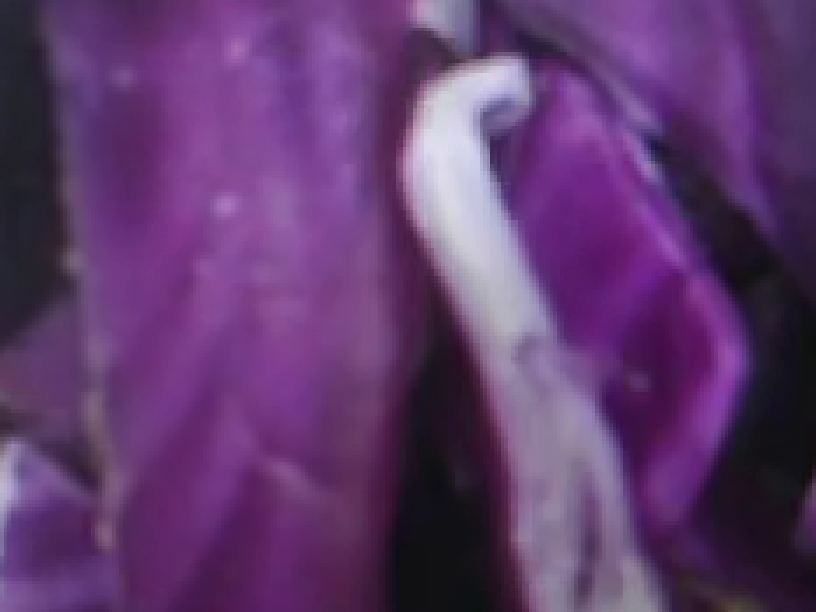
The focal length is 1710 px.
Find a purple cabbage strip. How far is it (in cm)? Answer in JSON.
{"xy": [236, 99], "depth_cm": 9.1}
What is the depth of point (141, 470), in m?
0.10
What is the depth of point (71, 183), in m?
0.09
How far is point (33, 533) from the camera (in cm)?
9.9
